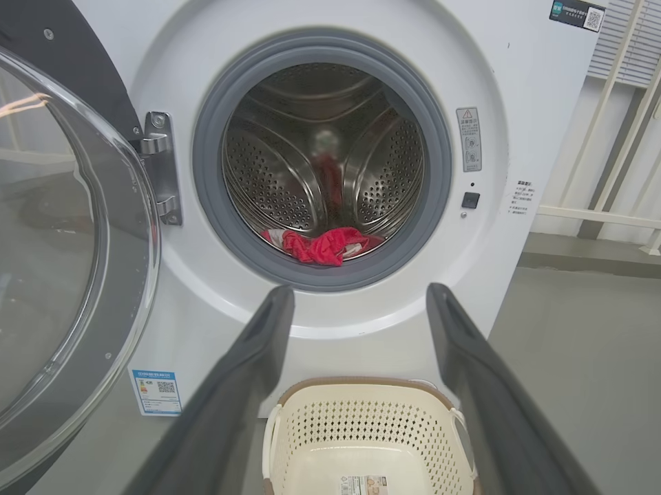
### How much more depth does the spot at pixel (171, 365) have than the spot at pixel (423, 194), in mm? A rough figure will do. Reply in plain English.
It's 89 mm deeper.

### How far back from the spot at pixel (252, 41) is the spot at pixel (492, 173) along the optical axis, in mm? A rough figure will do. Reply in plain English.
The spot at pixel (492, 173) is farther by 74 mm.

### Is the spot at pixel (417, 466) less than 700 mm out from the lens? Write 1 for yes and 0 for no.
1

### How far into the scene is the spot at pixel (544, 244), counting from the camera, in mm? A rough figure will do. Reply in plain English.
1383 mm, roughly.

